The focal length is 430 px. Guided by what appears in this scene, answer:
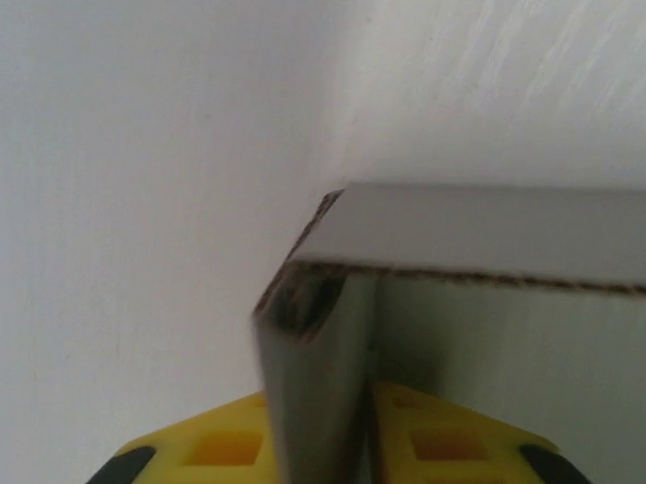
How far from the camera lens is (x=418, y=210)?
2.49 inches

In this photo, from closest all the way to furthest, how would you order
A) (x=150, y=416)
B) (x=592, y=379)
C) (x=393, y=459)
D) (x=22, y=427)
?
1. (x=393, y=459)
2. (x=592, y=379)
3. (x=150, y=416)
4. (x=22, y=427)

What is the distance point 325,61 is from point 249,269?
1.78 inches

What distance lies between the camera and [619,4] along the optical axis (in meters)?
0.059

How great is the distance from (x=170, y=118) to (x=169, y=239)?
2.7 centimetres

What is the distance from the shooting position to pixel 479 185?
0.073 metres

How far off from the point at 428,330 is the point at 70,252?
8.8 centimetres

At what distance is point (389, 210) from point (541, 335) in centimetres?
4.2

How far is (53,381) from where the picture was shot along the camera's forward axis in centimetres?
12.9

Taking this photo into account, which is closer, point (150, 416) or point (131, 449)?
point (131, 449)

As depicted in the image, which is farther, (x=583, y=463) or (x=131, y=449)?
(x=583, y=463)

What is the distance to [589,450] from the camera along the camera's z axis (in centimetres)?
8.7

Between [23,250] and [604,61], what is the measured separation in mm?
132

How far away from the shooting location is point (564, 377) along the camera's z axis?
0.082 meters

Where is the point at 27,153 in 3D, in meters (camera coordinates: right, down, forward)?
(-0.068, -0.020, 0.097)

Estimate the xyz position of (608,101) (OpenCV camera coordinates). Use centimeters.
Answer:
(4.3, -2.1, 6.3)

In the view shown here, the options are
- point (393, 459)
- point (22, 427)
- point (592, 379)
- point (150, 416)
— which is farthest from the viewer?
point (22, 427)

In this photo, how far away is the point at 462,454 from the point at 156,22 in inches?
3.56

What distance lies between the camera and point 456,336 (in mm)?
85

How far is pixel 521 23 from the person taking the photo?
0.063 metres

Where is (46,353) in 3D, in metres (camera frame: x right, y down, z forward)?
(-0.082, 0.033, 0.124)

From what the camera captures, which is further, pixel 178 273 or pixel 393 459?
pixel 178 273

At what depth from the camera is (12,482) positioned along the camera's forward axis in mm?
161
